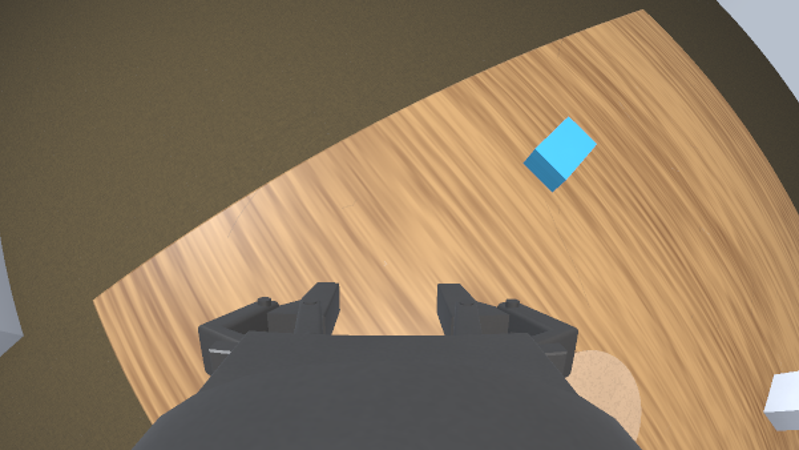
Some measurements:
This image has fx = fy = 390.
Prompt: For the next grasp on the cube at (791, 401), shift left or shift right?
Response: Right.

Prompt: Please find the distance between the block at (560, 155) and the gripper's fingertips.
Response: Approximately 18.1cm.

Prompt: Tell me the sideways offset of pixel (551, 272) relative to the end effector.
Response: Right 11.0cm.

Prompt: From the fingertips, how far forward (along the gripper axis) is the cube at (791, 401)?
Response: Approximately 2.8cm.

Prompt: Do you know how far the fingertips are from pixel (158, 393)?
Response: Approximately 15.8cm.

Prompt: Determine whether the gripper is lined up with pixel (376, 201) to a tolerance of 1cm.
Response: No.

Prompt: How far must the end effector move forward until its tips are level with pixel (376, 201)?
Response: Approximately 10.4cm.

